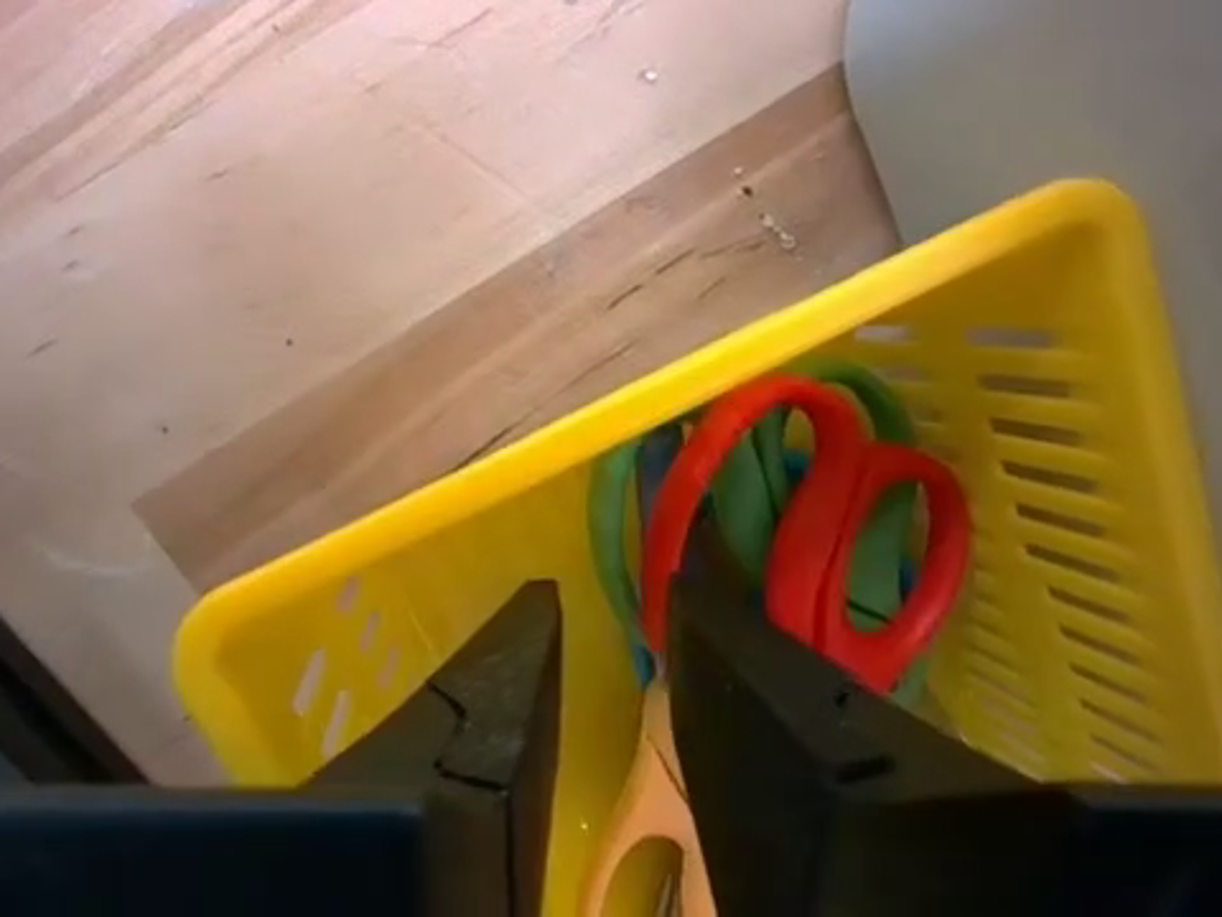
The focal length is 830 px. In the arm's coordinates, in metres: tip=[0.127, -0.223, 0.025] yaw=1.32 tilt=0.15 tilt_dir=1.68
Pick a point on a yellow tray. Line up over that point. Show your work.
Yellow tray: at (1006, 322)
Going straight down, the gripper lands at: (571, 528)
Gap right in the picture ≈ 0.050 m
Gap up in the picture ≈ 0.037 m
Picture right, in the arm's axes = (cos(yaw), sin(yaw)) = (cos(1.32), sin(1.32)) = (0.248, 0.969)
Picture up, in the arm's axes = (-sin(yaw), cos(yaw)) = (-0.969, 0.248)
Move = gap right × picture right + gap up × picture up = 0.050 × (0.248, 0.969) + 0.037 × (-0.969, 0.248) = (-0.023, 0.058) m
Target = tip + move = (0.127, -0.223) + (-0.023, 0.058) = (0.104, -0.165) m
Distance to move = √((-0.023)² + 0.058²) = 0.062 m
Lined up to begin with (within 0.02 m)? 0.062 ≥ 0.02, so no
